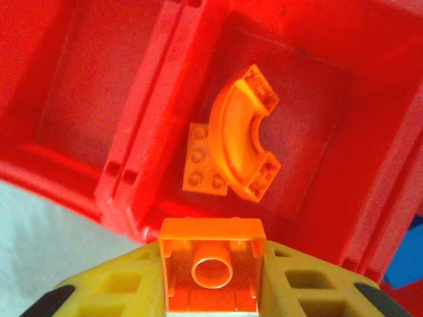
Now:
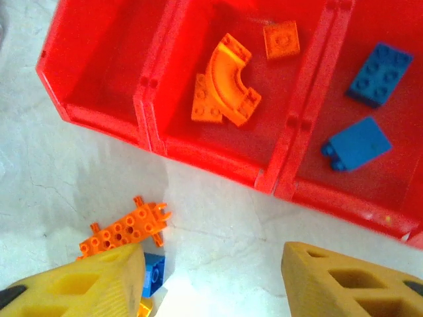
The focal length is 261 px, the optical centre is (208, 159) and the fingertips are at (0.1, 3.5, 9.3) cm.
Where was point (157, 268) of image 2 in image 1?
out of view
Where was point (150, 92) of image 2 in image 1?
[124, 189]
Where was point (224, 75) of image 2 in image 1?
[236, 129]
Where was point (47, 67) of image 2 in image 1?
out of view
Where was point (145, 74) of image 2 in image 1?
[115, 158]
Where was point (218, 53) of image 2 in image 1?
[233, 95]
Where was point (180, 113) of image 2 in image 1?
[167, 181]
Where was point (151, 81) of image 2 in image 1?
[125, 172]
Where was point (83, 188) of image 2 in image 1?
[25, 255]
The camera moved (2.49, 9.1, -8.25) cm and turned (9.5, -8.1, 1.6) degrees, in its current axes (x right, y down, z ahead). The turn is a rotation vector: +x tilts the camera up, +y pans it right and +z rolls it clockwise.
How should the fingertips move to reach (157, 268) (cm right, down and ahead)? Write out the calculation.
Match in image 1: out of view, so can't triangulate
Depth by eye ~ 26.7 cm
Right of the camera ~ -5.2 cm
Down from the camera ~ 11.3 cm
Offset = (right, down, depth) - fingertips = (-5.2, 11.3, 26.7) - (0.1, 3.5, 9.3) = (-5.3, 7.8, 17.4) cm
Between the fingers? no
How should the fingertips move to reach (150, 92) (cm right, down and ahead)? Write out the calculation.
Match in image 1: (124, 189)
Lens distortion: small
Without the rotation = (124, 189) rotated by (-9.5, 8.1, -1.6) degrees = (163, 234)
Shift in y = 234 - 92 = 142 px
Pixels from centre = 234 - 159 = 75 px
Depth = (focal length * move down - pixels from centre * move ahead) / shift = (261 * 9.1 - 75 * (-8.25)) / 142 = (2375.1 - (-618.75)) / 142 = 2993.85 / 142 = 21.1 cm
Right of the camera = (x - centre x) * depth / focal length = (150 - 208) * 21.1 / 261 = -4.7 cm
Down from the camera = (y - centre y) * depth / focal length = (92 - 159) * 21.1 / 261 = -5.4 cm
Offset = (right, down, depth) - fingertips = (-4.7, -5.4, 21.1) - (0.1, 3.5, 9.3) = (-4.8, -8.9, 11.8) cm
Between the fingers? no
